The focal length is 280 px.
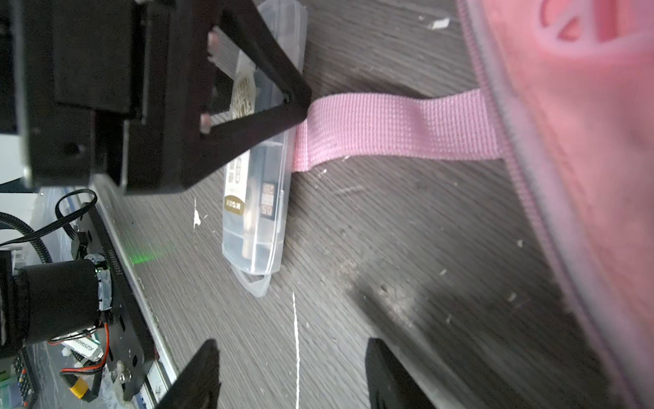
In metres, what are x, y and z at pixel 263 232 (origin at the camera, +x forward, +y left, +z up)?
(0.142, 0.034, -0.014)

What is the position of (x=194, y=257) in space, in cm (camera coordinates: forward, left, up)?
(19.5, 9.8, -3.6)

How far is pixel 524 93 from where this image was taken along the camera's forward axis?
76mm

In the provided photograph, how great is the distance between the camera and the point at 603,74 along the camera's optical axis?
0.068m

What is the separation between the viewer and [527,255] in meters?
0.099

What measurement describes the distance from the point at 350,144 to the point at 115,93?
3.39 inches

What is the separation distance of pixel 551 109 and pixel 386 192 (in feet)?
0.197

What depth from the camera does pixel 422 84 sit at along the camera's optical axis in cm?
11.5

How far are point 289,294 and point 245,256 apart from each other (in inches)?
1.20

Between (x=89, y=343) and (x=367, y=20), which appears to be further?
(x=89, y=343)

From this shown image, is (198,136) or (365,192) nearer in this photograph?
(198,136)

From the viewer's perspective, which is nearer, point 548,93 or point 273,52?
point 548,93

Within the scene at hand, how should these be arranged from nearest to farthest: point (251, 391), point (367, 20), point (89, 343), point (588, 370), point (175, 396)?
point (175, 396) < point (588, 370) < point (367, 20) < point (251, 391) < point (89, 343)

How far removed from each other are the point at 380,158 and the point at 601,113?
2.66 inches

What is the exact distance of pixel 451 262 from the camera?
111 mm

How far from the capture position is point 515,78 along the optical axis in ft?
0.255

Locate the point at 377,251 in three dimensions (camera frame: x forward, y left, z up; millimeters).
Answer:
(125, -21, -19)

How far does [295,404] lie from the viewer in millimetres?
148

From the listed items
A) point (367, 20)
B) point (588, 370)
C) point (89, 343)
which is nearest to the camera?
point (588, 370)

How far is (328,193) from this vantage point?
13.7 cm

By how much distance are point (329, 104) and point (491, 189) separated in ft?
0.234

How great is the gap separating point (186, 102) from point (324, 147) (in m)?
0.068

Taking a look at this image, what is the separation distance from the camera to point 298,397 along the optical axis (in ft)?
0.482
